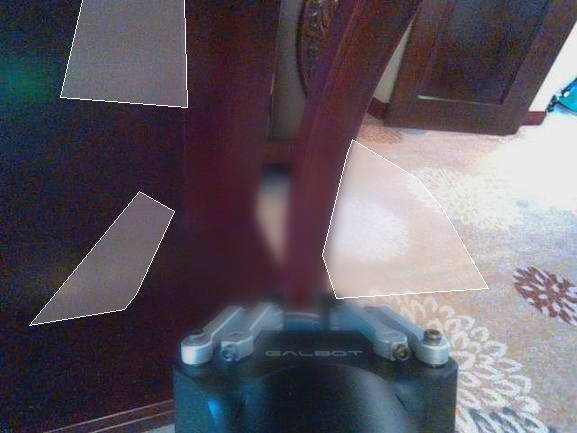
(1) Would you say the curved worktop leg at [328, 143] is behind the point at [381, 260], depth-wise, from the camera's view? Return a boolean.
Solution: False
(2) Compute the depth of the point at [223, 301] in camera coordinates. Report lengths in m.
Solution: 0.704 metres.
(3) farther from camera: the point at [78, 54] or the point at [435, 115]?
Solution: The point at [435, 115].
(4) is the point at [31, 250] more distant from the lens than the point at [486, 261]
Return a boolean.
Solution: False
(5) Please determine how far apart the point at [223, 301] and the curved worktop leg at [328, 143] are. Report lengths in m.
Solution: 0.412 metres.
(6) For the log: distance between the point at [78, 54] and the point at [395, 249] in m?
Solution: 0.893 metres.
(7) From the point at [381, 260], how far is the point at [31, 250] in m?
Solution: 0.845 metres.
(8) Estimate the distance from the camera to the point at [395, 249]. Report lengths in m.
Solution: 1.044 metres.
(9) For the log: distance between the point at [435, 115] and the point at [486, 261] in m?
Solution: 1.092 metres.
